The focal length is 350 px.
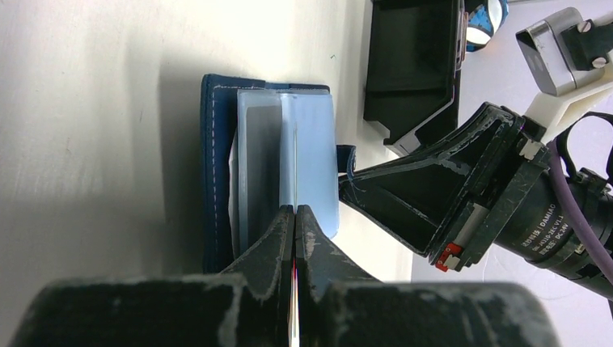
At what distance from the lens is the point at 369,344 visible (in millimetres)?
30

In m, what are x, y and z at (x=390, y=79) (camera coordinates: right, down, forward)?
(0.076, -0.085, 0.318)

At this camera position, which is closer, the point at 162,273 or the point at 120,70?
the point at 120,70

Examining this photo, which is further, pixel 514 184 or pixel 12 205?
pixel 514 184

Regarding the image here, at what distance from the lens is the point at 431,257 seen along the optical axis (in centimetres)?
22.2

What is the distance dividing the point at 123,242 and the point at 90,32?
0.061m

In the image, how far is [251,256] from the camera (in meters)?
0.091

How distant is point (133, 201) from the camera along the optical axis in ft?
0.359

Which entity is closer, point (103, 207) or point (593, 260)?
point (103, 207)

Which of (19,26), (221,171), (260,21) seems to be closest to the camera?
(19,26)

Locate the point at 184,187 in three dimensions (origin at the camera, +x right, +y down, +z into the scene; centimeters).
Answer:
(-4.5, 0.5, 12.9)

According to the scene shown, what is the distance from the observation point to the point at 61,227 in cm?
9.0

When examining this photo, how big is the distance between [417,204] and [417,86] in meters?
0.123

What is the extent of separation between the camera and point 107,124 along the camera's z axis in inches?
3.93

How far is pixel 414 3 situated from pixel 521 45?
0.491 feet

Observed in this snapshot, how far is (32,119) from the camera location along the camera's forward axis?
0.269ft

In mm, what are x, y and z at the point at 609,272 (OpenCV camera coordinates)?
(155, 51, 181)

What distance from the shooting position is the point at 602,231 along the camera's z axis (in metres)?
0.192

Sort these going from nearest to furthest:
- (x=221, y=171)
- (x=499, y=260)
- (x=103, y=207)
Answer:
(x=103, y=207) < (x=221, y=171) < (x=499, y=260)

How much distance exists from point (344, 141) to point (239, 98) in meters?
0.172

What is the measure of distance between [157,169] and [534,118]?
200mm

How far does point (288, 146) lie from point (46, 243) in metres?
0.111

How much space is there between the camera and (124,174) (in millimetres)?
106
